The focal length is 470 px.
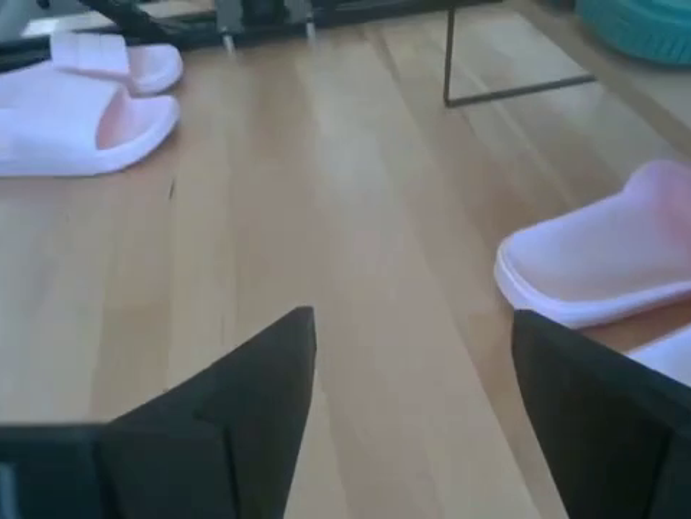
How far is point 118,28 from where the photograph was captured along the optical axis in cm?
63.1

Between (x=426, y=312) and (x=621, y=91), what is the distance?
0.582 feet

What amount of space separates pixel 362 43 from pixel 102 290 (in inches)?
17.06

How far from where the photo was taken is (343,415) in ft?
0.927

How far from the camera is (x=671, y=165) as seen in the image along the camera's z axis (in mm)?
317

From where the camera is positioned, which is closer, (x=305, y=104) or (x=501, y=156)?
(x=501, y=156)

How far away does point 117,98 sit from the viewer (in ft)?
1.558

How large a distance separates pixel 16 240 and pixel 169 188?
0.432 feet

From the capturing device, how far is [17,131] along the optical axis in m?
0.437

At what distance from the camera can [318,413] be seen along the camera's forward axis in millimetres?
286

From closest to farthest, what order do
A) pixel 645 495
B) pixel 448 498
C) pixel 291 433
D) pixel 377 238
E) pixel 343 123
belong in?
pixel 645 495, pixel 291 433, pixel 448 498, pixel 377 238, pixel 343 123

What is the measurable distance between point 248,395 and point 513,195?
0.370 meters

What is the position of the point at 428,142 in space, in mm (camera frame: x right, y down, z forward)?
(82, -115, 452)

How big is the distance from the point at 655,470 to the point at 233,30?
67.1cm

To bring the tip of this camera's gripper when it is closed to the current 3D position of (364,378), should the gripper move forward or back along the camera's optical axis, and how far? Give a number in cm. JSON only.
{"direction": "forward", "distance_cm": 18.9}

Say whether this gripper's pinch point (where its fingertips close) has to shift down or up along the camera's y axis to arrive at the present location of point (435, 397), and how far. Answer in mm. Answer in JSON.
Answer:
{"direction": "down", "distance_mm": 66}

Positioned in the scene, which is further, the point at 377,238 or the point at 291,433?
the point at 377,238

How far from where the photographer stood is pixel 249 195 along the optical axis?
42.5 cm

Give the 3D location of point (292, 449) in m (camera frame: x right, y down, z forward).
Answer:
(-0.010, 0.035, 0.088)

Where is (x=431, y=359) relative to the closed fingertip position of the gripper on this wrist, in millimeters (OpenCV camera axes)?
(39, 47, 192)

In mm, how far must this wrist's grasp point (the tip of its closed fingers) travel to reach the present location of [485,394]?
197

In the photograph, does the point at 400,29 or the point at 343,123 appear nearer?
the point at 343,123

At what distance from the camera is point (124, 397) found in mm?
306

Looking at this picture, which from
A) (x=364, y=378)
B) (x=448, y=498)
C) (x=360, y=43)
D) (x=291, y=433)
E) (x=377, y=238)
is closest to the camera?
(x=291, y=433)

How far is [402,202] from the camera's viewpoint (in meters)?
0.399

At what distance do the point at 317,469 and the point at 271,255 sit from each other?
168mm

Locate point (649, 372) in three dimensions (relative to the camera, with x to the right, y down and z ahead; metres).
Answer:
(0.049, 0.018, 0.072)
